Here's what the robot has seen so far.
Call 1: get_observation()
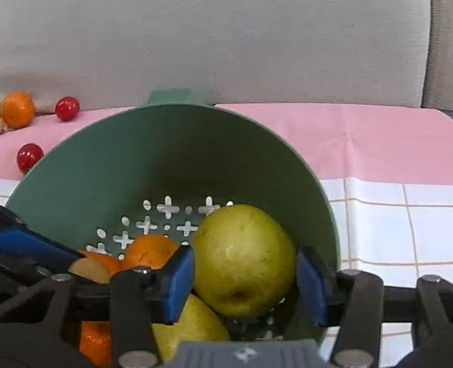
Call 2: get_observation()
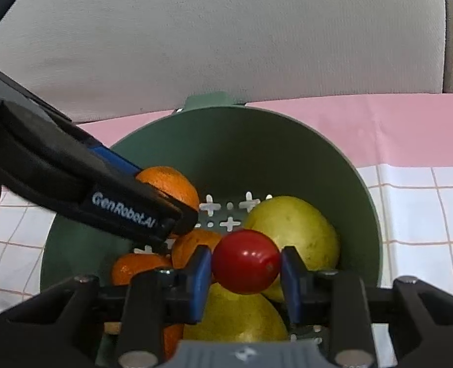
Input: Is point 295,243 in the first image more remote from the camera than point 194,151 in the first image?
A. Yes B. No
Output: B. No
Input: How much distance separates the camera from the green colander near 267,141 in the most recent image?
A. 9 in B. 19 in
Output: A. 9 in
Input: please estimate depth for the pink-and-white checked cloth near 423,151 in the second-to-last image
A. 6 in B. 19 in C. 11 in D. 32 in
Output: C. 11 in
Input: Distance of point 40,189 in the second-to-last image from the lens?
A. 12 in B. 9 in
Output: B. 9 in
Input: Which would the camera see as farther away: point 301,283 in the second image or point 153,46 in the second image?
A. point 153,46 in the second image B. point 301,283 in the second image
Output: A. point 153,46 in the second image
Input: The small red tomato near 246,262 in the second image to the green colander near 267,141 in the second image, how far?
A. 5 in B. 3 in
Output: A. 5 in
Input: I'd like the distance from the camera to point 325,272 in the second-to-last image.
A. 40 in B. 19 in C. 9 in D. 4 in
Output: D. 4 in
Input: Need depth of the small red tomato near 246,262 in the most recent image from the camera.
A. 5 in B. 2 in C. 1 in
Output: A. 5 in
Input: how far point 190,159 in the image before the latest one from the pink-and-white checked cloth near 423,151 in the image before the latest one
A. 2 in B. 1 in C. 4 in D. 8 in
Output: D. 8 in
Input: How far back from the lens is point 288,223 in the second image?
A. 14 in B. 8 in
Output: B. 8 in
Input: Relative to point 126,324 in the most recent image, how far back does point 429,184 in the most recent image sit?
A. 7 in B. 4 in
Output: A. 7 in
